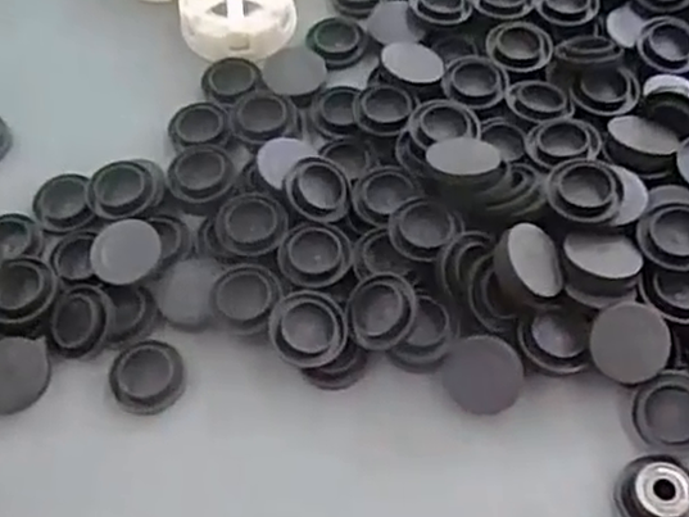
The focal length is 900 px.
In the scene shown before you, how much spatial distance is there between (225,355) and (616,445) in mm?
170

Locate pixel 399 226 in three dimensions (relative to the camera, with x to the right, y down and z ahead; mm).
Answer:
(25, -14, 405)

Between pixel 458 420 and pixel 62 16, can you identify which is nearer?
pixel 458 420

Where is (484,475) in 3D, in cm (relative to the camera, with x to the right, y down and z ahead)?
(5.7, 8.8, 36.8)

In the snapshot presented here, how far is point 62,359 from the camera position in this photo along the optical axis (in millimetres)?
396

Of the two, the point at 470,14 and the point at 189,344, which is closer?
the point at 189,344

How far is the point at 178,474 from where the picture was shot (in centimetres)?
37.4

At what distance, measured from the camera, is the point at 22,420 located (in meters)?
0.389

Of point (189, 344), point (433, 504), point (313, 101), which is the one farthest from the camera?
point (313, 101)

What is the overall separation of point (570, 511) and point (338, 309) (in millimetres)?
125

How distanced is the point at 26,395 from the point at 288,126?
17.8cm

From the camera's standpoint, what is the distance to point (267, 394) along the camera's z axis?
0.390 m

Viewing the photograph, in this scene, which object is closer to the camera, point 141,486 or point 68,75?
point 141,486

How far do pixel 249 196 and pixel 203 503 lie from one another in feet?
0.462

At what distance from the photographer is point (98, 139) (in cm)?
46.0

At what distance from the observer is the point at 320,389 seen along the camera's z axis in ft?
1.275

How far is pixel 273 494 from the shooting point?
36.7cm

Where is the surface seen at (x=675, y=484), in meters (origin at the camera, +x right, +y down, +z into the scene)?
(0.129, 0.088, 0.355)

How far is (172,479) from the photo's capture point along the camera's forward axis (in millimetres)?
373

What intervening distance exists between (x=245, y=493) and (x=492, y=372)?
113mm

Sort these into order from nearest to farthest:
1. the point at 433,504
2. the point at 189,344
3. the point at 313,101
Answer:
1. the point at 433,504
2. the point at 189,344
3. the point at 313,101

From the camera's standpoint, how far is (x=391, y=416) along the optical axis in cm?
38.2

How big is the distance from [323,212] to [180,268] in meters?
0.072
